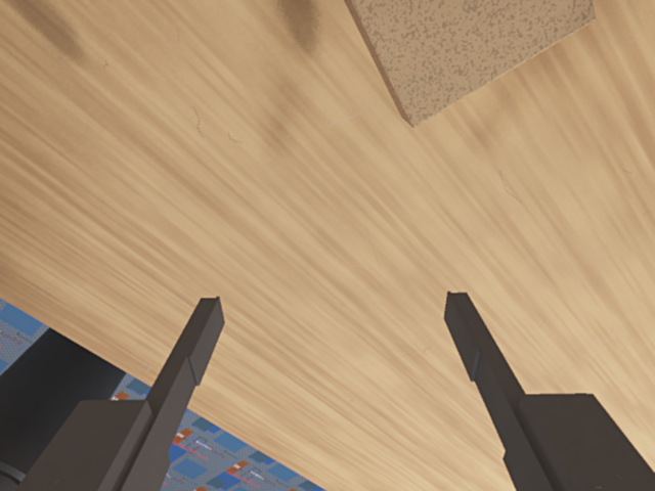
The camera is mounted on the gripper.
Prompt: does the camera sit more than 10 centimetres from the point at 429,480
Yes or no?
Response: Yes

Prompt: What is the depth value of the point at 428,154? Give it in cm. Number only.
Response: 16.1

Prompt: In this picture, how far from the camera is the point at 254,239? Give it in cm. Number only.
Response: 18.3

Prompt: Please compute the straight-line distance between the point at 504,486 and the point at 428,154. Give it in cm. Number only.
Response: 28.3

Prompt: Quick one: depth of the point at 473,235? Give it in cm. Number only.
Response: 18.0

Prompt: Work out how far the point at 504,486 is from the camera's viewpoint. Give it in cm. Number only.
Response: 28.7

Prompt: Now determine: the point at 234,463 or the point at 273,151, which is farther from the camera?
Response: point at 234,463

